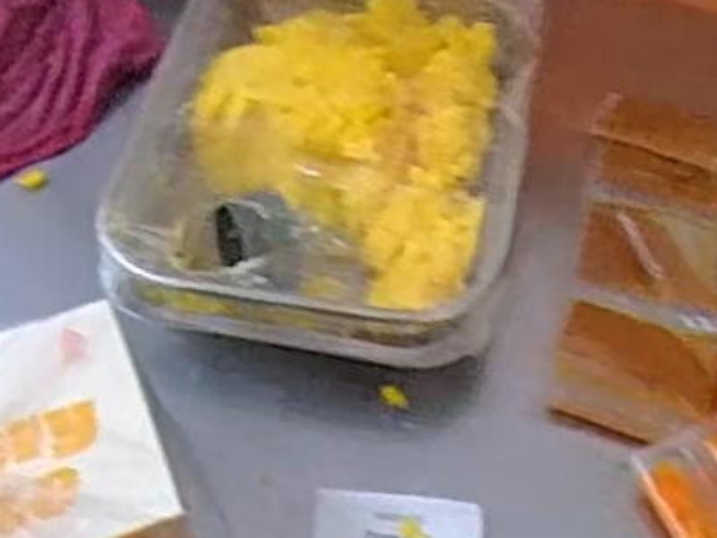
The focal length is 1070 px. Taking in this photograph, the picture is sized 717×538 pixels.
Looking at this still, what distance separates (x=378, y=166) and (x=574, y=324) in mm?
137

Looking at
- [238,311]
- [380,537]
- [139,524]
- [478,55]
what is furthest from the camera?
[478,55]

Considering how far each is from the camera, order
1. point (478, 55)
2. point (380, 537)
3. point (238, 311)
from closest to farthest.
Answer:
point (380, 537) < point (238, 311) < point (478, 55)

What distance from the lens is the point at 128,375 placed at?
0.435m

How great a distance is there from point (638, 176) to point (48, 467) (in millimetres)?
377

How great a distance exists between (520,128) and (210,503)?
0.829 feet

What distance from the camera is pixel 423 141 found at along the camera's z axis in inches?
23.93

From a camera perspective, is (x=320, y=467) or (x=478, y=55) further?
(x=478, y=55)

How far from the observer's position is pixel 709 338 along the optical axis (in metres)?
0.559

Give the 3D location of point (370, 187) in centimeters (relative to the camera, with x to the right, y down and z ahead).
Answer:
(0.6, -4.5, 59.4)

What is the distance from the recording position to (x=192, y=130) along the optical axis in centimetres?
61.8

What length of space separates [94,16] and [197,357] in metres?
0.280

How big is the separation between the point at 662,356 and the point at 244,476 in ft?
0.735

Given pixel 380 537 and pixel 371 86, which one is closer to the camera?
pixel 380 537

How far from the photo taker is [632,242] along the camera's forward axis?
597 mm

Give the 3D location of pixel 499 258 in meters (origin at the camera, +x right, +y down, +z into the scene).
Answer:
(0.071, -0.005, 0.543)

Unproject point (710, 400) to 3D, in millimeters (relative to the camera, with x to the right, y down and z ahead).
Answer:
(177, 66, 539)

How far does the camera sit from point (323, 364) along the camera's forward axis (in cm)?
56.0

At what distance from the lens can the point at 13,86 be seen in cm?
66.9

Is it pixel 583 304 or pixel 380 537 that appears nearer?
pixel 380 537

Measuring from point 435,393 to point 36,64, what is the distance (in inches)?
13.27

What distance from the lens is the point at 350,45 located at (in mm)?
627

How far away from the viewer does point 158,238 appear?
543 mm
